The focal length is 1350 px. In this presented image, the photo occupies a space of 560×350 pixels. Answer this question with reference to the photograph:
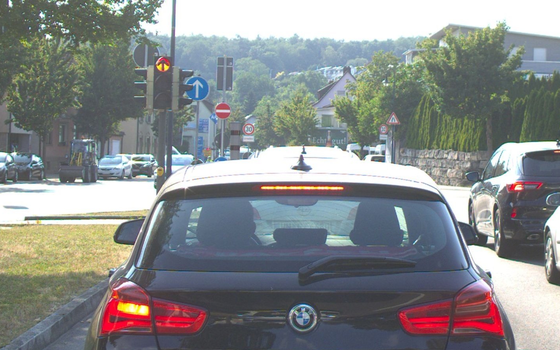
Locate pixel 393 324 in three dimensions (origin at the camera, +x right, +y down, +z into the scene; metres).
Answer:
(0.41, 0.54, 4.92)

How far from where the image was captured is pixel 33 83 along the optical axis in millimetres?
76175

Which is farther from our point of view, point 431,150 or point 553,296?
point 431,150

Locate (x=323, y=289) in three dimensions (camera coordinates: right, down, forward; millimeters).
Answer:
(157, 413, 4883)

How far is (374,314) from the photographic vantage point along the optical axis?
4.88 metres

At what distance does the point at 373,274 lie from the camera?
4.92 meters

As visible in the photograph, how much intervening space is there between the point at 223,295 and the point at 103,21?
12.6 metres

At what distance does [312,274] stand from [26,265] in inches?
450

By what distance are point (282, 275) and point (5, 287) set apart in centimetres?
881

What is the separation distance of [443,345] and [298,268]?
61cm

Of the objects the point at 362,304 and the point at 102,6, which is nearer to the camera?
the point at 362,304

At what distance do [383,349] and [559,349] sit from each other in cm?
568

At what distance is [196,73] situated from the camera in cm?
2885

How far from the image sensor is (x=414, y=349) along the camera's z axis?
191 inches

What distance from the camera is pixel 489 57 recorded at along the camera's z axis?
6032 cm

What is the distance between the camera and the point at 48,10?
16050 mm

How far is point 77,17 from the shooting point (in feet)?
55.9

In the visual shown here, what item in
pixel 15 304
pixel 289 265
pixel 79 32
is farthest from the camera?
pixel 79 32

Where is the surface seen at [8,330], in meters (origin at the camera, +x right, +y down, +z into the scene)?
(-2.01, 1.15, 10.05)

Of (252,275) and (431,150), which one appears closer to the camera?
(252,275)

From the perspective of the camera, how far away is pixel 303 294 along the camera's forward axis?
4.83 metres

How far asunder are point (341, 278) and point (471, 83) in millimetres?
56929

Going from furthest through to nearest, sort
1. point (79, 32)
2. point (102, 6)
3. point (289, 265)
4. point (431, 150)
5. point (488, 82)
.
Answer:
point (431, 150) > point (488, 82) > point (79, 32) > point (102, 6) > point (289, 265)
